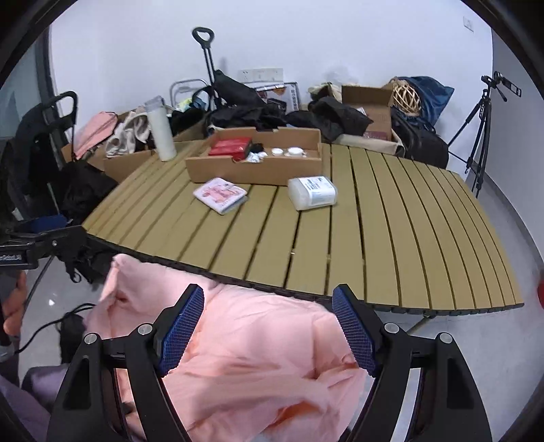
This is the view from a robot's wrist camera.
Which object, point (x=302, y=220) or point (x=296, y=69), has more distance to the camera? Point (x=296, y=69)
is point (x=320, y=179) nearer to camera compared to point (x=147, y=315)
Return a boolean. False
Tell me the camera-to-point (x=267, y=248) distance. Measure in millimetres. 334mm
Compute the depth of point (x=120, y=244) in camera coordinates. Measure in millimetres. 356mm
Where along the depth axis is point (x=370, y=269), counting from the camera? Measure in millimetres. 291mm
